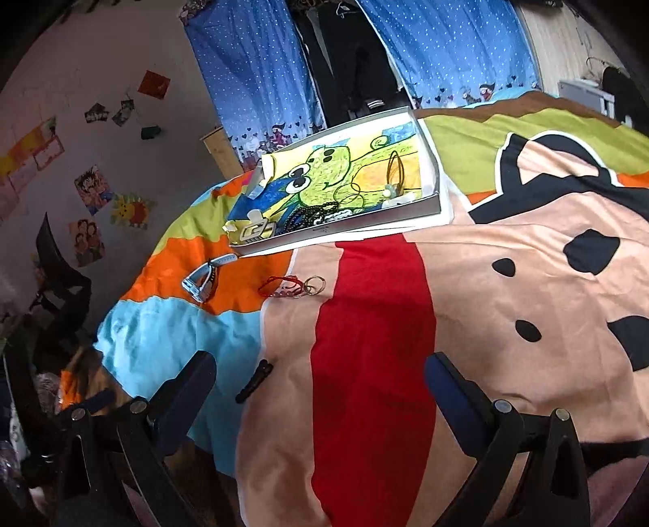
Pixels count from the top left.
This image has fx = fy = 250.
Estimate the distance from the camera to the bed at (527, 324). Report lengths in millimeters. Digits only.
152
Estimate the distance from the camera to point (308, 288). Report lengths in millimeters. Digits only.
339
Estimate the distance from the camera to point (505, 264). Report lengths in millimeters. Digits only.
205
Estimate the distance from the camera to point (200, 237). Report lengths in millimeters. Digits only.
543
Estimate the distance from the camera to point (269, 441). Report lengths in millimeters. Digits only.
188
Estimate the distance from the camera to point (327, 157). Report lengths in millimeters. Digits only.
447
